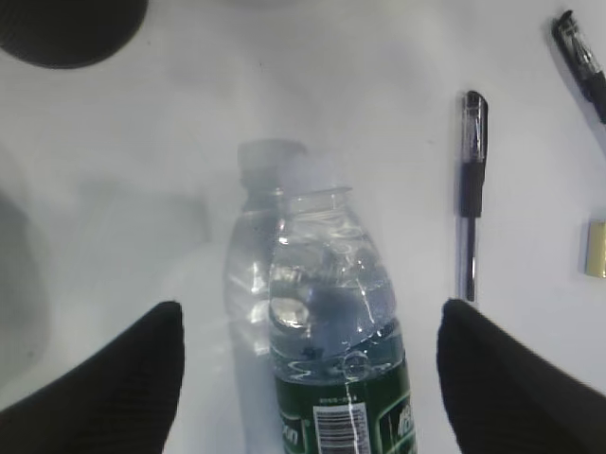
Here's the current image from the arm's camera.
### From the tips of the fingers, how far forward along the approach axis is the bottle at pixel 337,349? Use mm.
Along the gripper's pointing direction, the bottle at pixel 337,349 lies ahead of the fingertips by 58 millimetres.

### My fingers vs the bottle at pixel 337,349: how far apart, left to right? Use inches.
I need to move sideways to line up with the bottle at pixel 337,349, and the move is 0.4 inches right.

